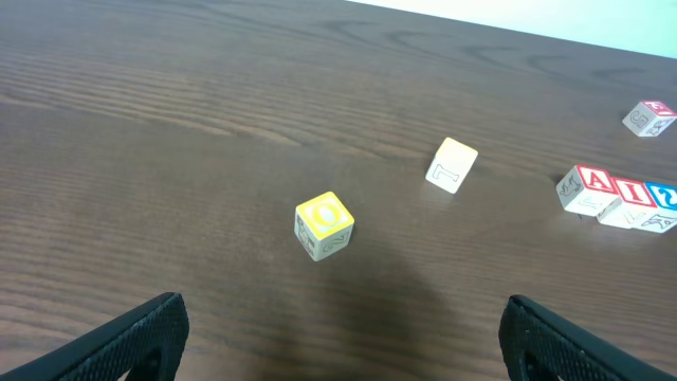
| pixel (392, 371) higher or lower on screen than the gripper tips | lower |
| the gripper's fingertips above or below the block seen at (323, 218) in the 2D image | below |
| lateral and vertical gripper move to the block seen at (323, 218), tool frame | 12 mm to the left, then 44 mm down |
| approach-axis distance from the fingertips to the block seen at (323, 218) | 126 mm |
